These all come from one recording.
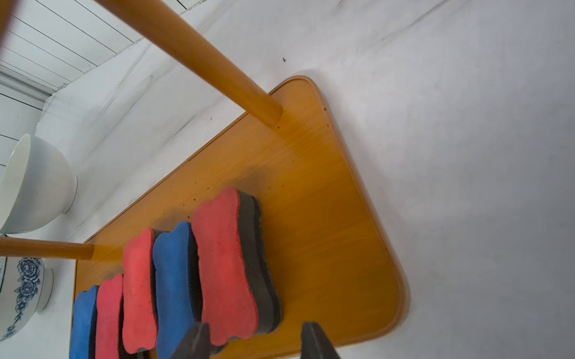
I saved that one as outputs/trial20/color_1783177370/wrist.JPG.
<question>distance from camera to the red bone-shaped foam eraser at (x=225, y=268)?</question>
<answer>Approx. 5.2 inches</answer>
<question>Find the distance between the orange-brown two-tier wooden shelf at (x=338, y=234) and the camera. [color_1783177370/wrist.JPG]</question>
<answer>Approx. 5.3 inches</answer>
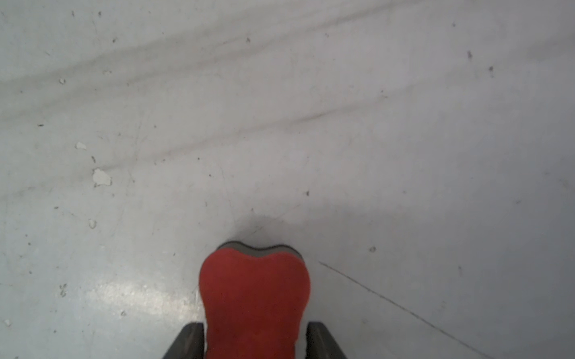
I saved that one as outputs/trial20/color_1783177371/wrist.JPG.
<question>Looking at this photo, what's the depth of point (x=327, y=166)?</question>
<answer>Approx. 4.3 inches</answer>
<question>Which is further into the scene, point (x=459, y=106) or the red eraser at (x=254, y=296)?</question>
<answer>Point (x=459, y=106)</answer>
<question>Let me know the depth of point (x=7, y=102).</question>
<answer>Approx. 4.1 inches</answer>
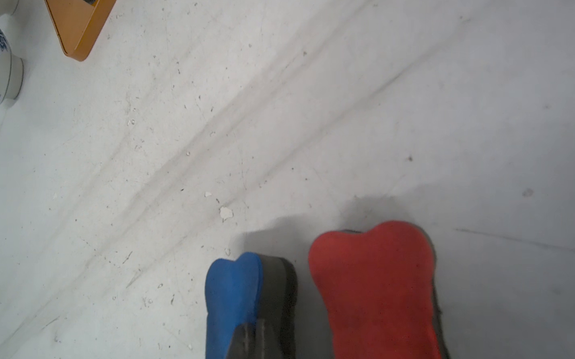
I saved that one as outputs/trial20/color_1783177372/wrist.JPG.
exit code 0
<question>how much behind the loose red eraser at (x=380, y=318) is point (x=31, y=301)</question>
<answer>Approx. 5.9 inches</answer>
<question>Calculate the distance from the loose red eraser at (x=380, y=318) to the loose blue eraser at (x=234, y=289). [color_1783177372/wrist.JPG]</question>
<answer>Approx. 1.9 inches</answer>
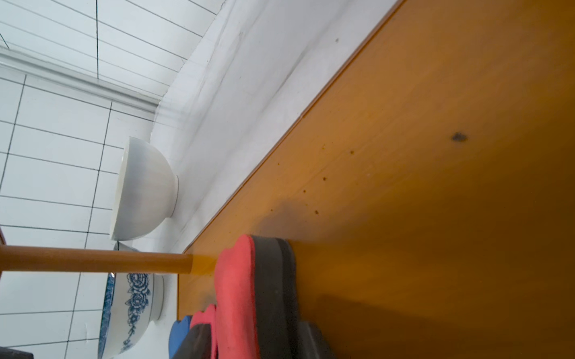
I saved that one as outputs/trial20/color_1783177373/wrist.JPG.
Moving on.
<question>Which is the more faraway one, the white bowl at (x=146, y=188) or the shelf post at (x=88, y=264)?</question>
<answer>The white bowl</answer>
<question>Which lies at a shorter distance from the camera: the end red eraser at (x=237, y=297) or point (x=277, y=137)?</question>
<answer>The end red eraser at (x=237, y=297)</answer>
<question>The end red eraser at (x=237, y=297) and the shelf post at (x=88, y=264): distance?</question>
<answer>Approx. 5.6 inches</answer>
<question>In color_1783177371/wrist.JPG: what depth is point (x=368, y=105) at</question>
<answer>Approx. 4.4 inches</answer>
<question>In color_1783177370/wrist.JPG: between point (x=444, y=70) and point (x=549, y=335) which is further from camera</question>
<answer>Point (x=444, y=70)</answer>
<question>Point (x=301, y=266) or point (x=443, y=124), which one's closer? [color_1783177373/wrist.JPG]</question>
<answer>Point (x=443, y=124)</answer>
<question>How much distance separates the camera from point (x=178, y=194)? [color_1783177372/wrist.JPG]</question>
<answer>Approx. 6.1 inches</answer>
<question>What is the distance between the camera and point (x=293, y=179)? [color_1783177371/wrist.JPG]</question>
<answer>Approx. 4.3 inches</answer>
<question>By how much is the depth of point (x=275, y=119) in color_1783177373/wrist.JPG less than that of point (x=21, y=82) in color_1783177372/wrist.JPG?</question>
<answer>4.6 inches</answer>
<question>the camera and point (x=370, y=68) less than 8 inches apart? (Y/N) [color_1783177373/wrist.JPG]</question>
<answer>Y</answer>
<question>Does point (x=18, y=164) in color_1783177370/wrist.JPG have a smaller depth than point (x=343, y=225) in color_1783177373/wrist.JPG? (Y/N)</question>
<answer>N</answer>
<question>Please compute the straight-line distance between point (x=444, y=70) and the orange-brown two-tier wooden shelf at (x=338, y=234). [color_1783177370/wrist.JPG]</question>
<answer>Approx. 3.5 inches</answer>
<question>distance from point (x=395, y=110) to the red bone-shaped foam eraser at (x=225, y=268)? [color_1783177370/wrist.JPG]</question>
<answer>Approx. 4.5 inches</answer>
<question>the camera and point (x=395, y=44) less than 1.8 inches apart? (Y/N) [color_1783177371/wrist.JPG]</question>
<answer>N</answer>
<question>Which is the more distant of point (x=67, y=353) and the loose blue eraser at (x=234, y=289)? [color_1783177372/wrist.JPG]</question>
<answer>Point (x=67, y=353)</answer>
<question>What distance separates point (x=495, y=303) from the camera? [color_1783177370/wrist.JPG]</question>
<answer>Approx. 4.2 inches</answer>
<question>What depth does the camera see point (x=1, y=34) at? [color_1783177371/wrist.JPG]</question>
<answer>Approx. 4.1 inches</answer>
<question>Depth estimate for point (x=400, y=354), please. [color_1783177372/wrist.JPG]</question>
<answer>Approx. 3.1 inches</answer>
